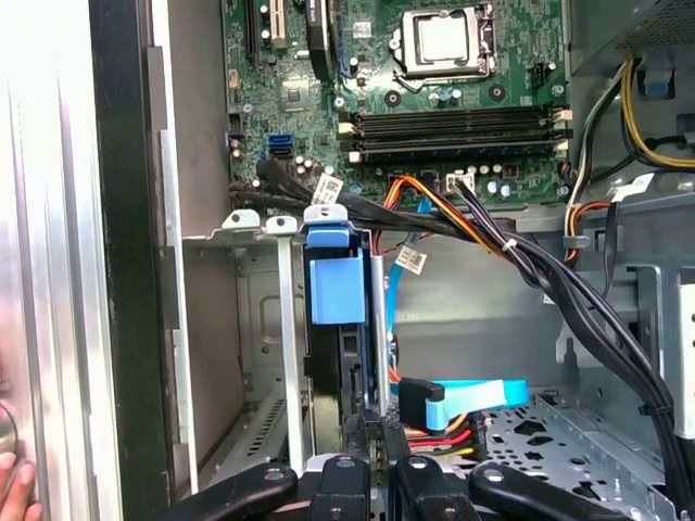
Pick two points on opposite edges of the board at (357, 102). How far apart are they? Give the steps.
True span ≈ 24.3 cm
Opposite edges: (228, 102), (566, 102)
Apparent span = 566 - 228 = 338 px
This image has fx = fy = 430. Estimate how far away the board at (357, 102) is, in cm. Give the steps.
Distance from the camera = focal length * true span / apparent span = 430 * 24.3 / 338 = 30.9 cm
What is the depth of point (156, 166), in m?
0.16
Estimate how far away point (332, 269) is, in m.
0.17
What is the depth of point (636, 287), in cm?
31.1
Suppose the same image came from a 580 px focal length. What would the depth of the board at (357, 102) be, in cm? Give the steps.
Distance from the camera = focal length * true span / apparent span = 580 * 24.3 / 338 = 41.7 cm
